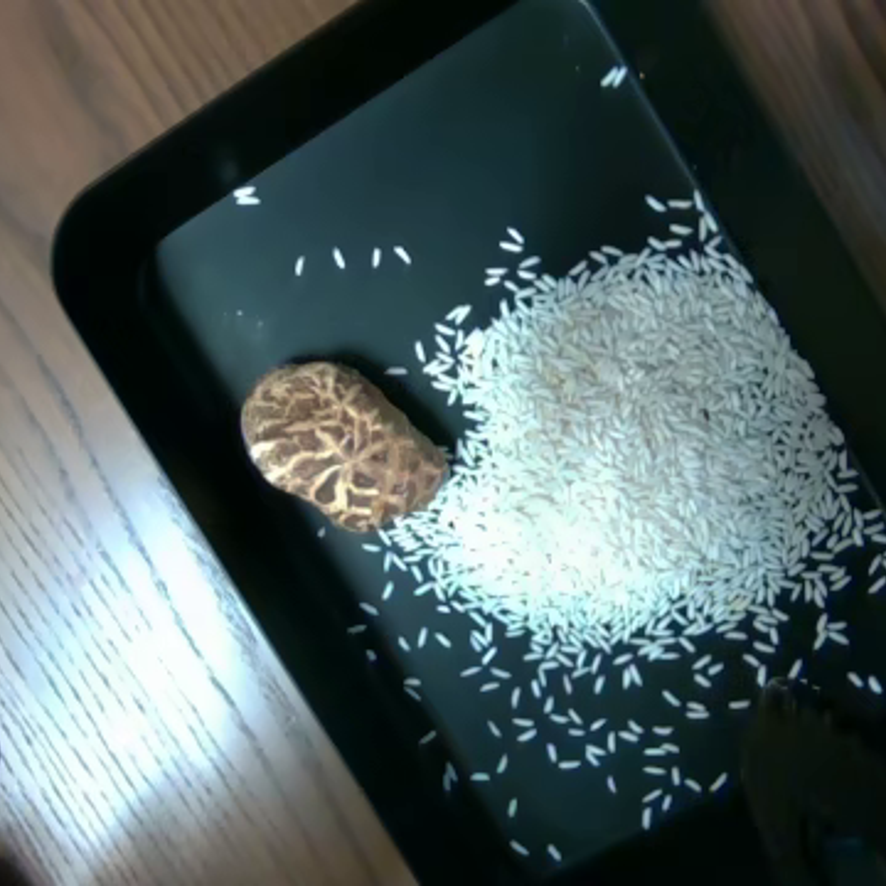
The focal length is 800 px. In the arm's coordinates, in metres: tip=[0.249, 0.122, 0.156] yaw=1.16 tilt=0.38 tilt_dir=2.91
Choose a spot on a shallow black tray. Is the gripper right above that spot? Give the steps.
Shallow black tray: pixel (493, 143)
Spot straight below the gripper: (400, 515)
Offset right in the image ≈ 0.027 m
Offset up in the image ≈ 0.113 m
Image right, in the arm's axes = (cos(yaw), sin(yaw)) = (cos(1.16), sin(1.16)) = (0.399, 0.917)
Image up, in the arm's axes = (-sin(yaw), cos(yaw)) = (-0.917, 0.399)
Move = offset right * image right + offset up * image up = 0.027 * (0.399, 0.917) + 0.113 * (-0.917, 0.399) = (-0.093, 0.070) m
New position = tip + move = (0.249, 0.122) + (-0.093, 0.070) = (0.156, 0.192) m
Length of the move = sqrt((-0.093)^2 + 0.070^2) = 0.116 m
Lined up (within 0.02 m)? 0.116 >= 0.02, so no
